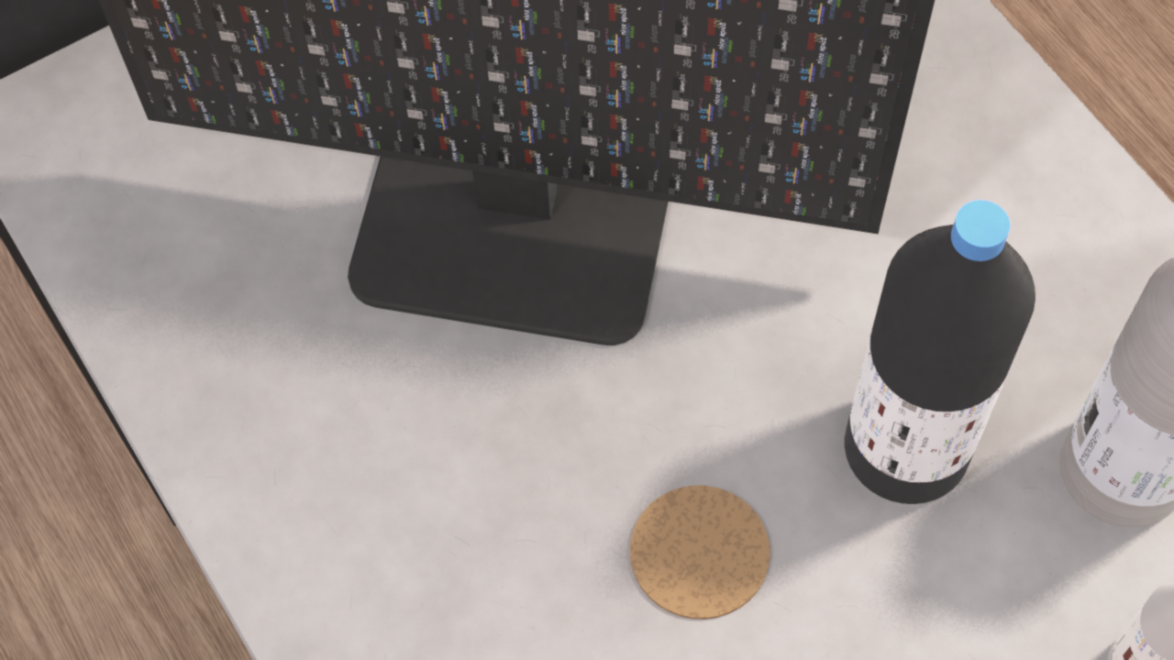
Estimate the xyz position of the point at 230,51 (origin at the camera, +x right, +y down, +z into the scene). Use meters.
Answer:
(-0.237, -0.185, 1.253)

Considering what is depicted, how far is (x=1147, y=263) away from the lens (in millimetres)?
1380

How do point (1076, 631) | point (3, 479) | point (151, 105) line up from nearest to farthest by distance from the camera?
1. point (1076, 631)
2. point (151, 105)
3. point (3, 479)

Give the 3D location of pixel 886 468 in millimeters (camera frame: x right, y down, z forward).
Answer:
(200, 93, 1259)

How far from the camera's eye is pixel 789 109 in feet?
3.899

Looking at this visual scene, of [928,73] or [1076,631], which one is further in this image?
[928,73]

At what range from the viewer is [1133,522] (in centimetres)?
128.1

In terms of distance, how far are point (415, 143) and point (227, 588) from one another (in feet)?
1.088

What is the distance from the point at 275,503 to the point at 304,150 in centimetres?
28.7

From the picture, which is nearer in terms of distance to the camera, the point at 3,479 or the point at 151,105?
the point at 151,105

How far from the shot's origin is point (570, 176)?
131.3cm

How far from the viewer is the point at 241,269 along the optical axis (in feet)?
4.565

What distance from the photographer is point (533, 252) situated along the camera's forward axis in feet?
4.533

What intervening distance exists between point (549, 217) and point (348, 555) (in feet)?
0.955

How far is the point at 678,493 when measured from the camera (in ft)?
4.269

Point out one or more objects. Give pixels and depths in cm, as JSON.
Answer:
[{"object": "coaster", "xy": [700, 552], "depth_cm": 128.2}, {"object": "bottle", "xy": [938, 356], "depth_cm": 109.6}]

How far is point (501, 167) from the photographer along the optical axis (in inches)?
51.96

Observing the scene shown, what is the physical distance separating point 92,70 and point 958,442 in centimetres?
73.1
